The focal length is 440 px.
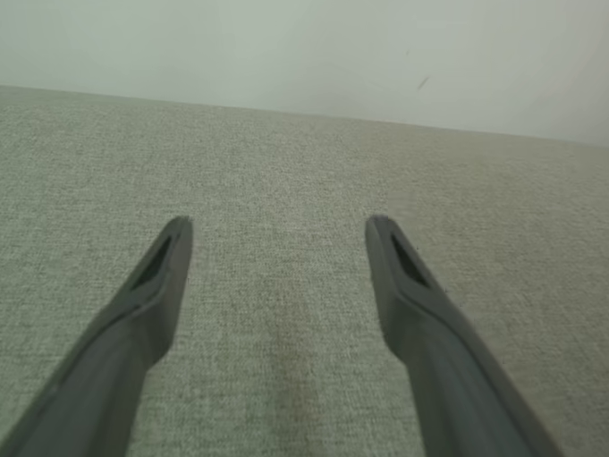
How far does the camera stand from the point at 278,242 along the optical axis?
0.626 ft

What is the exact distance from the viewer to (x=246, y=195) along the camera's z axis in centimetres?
21.7

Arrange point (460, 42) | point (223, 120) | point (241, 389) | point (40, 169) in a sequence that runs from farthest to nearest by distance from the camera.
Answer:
point (460, 42), point (223, 120), point (40, 169), point (241, 389)

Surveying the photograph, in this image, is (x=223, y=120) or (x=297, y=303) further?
(x=223, y=120)

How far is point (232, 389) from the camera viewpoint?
0.136 metres

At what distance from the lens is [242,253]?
0.598ft

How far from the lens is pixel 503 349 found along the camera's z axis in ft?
0.561

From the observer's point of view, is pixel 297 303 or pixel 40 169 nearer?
pixel 297 303

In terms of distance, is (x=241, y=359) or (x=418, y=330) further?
(x=241, y=359)

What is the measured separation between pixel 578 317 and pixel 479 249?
48mm

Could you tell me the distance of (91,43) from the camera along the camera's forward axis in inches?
16.57

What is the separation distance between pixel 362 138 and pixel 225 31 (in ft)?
0.753

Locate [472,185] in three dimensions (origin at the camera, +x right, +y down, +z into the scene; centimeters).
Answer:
(10.2, -2.7, 27.4)

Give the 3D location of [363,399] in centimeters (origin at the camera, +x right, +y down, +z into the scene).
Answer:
(1.8, 5.3, 14.3)

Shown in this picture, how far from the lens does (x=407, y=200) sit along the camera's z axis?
0.242m

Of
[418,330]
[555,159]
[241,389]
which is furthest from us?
[555,159]

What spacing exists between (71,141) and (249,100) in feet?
0.937

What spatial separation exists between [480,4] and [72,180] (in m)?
0.476

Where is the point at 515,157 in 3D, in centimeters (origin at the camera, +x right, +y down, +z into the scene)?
(15.9, -5.4, 33.7)

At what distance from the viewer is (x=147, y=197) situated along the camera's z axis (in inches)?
7.91

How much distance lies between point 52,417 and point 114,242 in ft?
0.397

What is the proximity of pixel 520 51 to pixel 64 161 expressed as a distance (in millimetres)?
526

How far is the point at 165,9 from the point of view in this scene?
416mm
